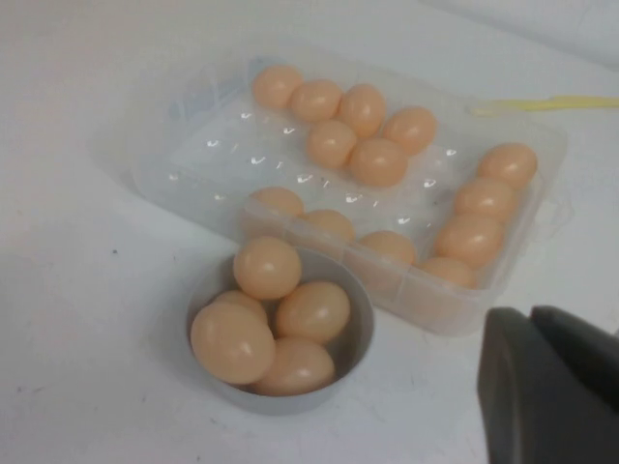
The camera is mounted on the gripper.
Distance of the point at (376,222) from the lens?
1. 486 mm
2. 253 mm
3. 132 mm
1
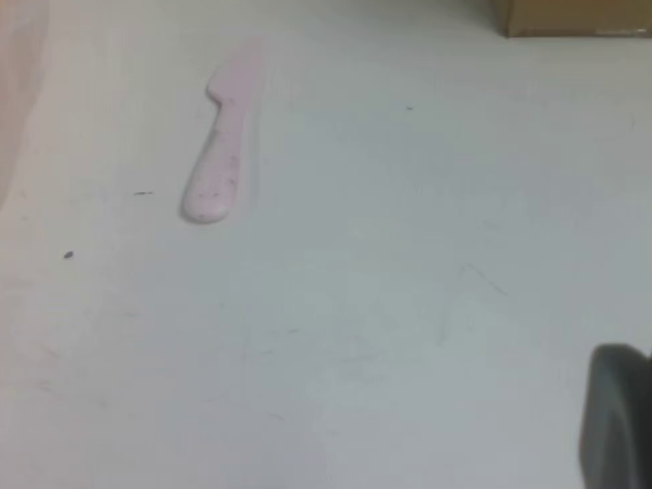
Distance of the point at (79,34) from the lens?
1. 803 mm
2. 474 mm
2
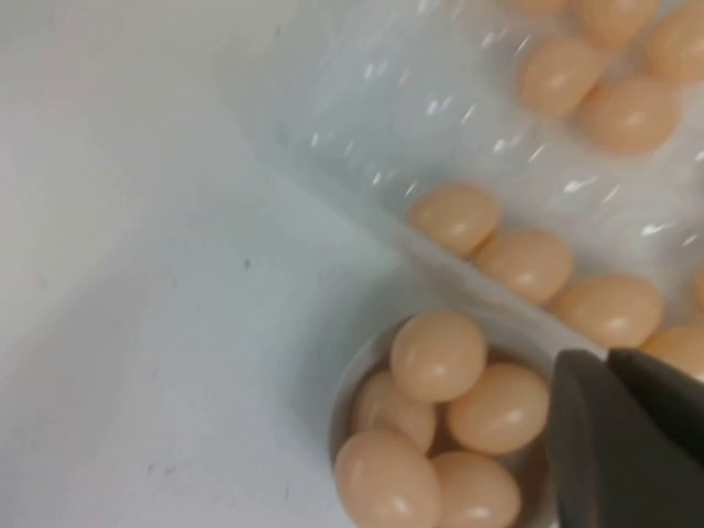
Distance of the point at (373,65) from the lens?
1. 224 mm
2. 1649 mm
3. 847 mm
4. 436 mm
4
